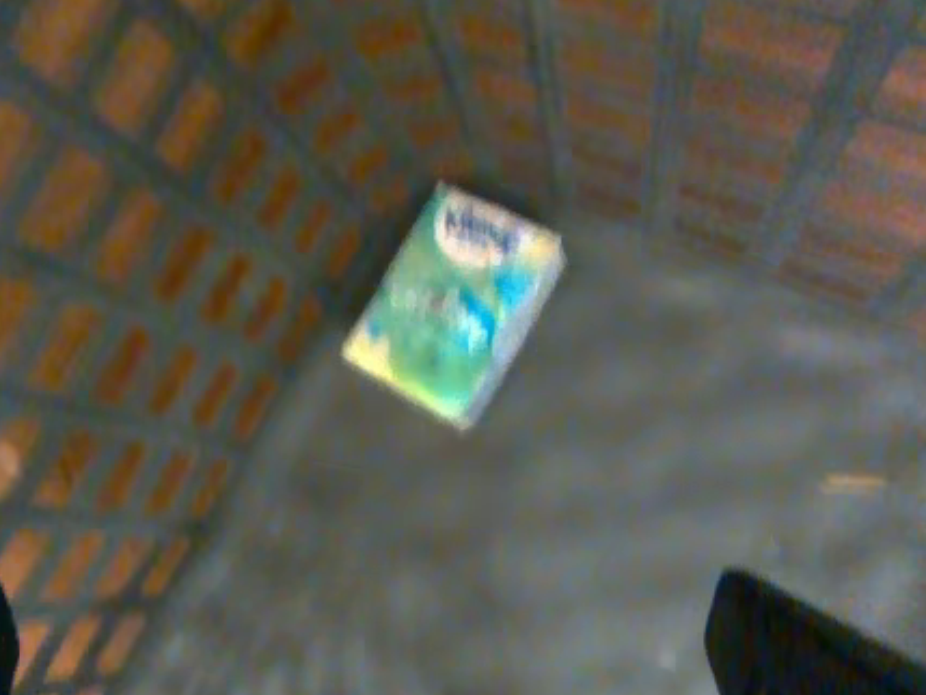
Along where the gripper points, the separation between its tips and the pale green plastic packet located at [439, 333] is 180 millimetres.
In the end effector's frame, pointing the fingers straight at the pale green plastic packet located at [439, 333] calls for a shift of 28 millimetres right and 37 millimetres down.
